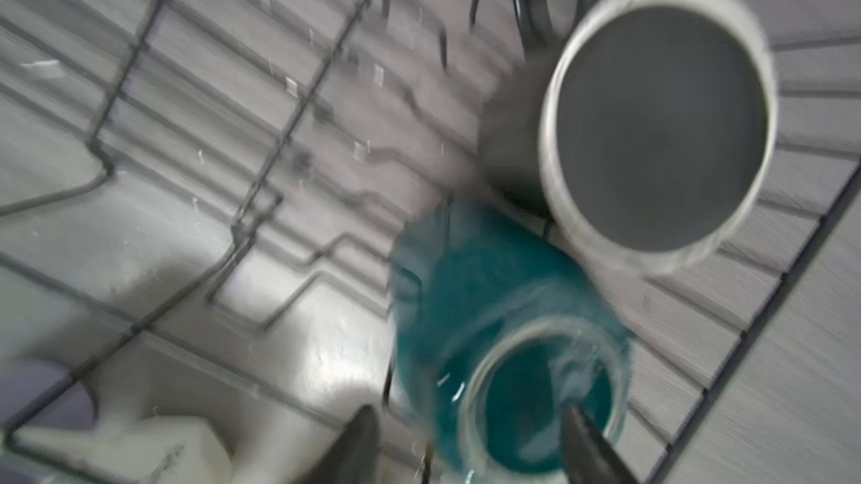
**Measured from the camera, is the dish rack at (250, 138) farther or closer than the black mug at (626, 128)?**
Farther.

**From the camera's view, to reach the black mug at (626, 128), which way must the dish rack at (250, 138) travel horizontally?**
Right.

